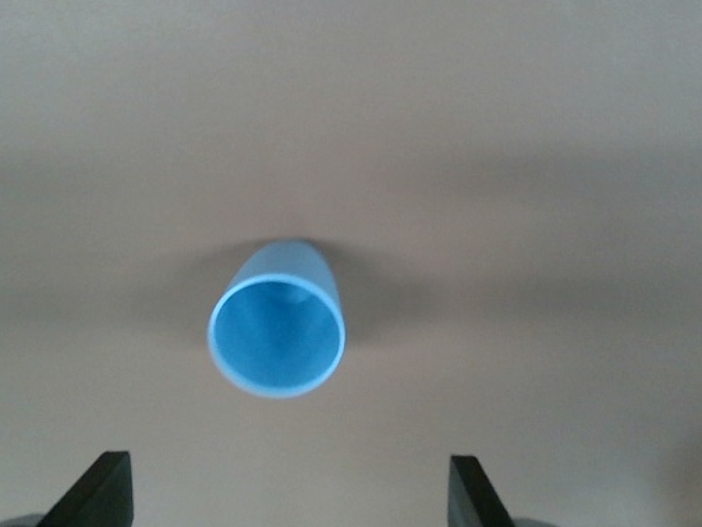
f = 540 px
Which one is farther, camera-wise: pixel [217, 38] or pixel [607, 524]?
pixel [607, 524]
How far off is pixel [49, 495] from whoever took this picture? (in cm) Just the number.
48.3
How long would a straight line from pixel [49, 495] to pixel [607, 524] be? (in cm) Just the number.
51.8
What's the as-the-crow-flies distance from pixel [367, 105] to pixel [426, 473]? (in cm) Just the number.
31.7
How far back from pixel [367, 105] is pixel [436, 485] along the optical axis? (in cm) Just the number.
11.8
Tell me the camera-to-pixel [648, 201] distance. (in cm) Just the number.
38.8
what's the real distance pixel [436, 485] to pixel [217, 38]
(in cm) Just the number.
40.4
